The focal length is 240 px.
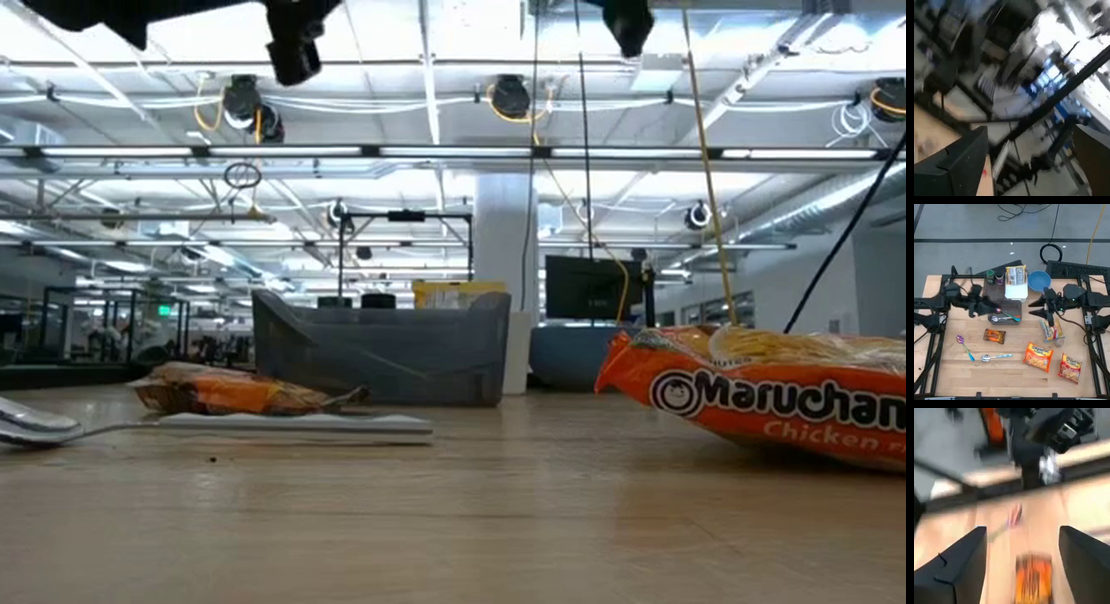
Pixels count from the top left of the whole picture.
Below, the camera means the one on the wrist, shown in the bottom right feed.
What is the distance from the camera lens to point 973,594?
0.08 metres

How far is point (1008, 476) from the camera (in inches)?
29.82

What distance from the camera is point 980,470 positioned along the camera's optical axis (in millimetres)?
2682

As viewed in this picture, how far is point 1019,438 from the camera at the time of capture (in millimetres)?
589

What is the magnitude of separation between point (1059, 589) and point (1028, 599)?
62mm

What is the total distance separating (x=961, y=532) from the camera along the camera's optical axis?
2.043 feet

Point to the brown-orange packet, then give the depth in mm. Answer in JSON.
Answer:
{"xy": [1033, 581], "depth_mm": 435}

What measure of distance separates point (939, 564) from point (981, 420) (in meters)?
2.75

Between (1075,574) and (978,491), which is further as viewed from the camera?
(978,491)

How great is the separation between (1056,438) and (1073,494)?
0.37 metres

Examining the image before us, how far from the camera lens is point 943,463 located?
3069mm

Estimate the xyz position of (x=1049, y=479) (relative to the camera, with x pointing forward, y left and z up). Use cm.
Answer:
(67.0, -10.4, 7.7)

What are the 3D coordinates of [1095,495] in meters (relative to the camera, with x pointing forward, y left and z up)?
(0.603, -0.210, 0.028)

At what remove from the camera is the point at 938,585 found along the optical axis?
56 mm

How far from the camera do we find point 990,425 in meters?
2.62

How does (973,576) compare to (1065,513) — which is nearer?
(973,576)

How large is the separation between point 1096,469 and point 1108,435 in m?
2.16

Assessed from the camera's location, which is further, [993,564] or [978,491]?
[978,491]
